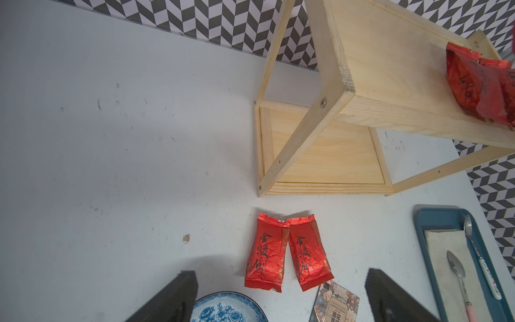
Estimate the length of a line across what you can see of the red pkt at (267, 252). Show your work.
True span ≈ 5.0 cm
Edges: (251, 249), (284, 255)
Span in pixels = sqrt((284 - 251)^2 + (255 - 249)^2) = 34 px
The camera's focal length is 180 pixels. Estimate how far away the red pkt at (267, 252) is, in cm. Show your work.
Depth = focal length * true span / span in pixels = 180 * 5.0 / 34 = 26.5 cm
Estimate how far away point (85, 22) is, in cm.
32.0
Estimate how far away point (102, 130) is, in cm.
27.0
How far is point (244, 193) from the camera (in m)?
0.309
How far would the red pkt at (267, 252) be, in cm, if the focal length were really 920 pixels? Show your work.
Depth = focal length * true span / span in pixels = 920 * 5.0 / 34 = 135.3 cm
